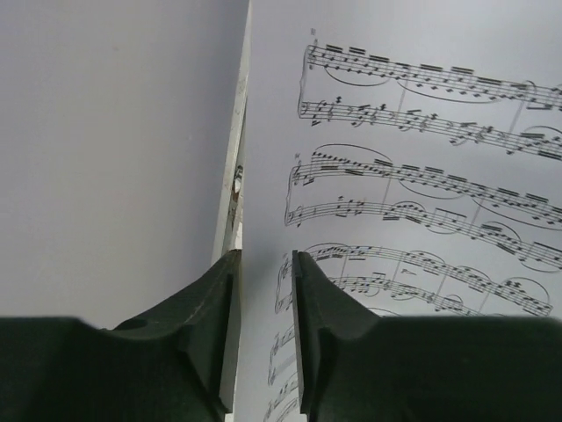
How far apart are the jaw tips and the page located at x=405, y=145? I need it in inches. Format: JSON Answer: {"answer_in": 3.2}
